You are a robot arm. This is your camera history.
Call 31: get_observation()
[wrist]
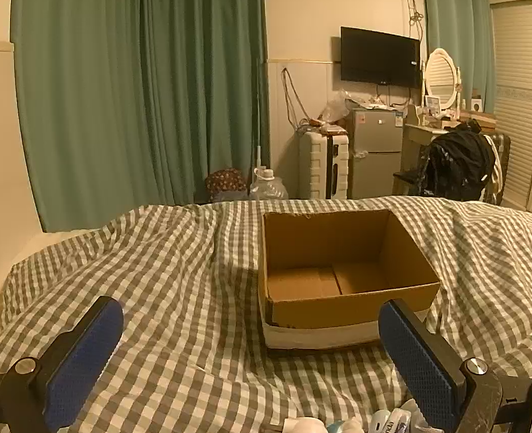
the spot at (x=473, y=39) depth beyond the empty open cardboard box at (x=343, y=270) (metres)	1.56
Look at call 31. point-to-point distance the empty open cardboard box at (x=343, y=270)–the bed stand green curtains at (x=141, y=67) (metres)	2.18
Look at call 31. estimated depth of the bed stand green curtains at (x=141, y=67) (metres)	2.01
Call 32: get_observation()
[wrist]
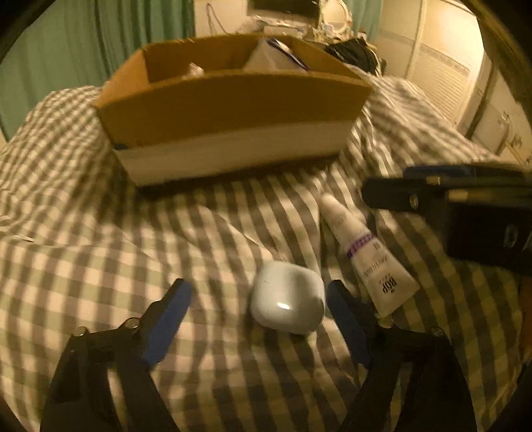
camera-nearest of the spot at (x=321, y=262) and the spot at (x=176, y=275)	spot at (x=176, y=275)
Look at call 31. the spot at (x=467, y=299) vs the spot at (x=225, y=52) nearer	spot at (x=467, y=299)
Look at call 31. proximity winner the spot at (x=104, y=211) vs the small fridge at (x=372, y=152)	spot at (x=104, y=211)
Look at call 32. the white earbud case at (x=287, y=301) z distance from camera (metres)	0.12
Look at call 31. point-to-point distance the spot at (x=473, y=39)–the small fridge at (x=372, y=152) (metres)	1.70
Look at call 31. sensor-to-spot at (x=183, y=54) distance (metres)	2.12
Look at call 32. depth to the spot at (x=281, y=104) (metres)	0.13
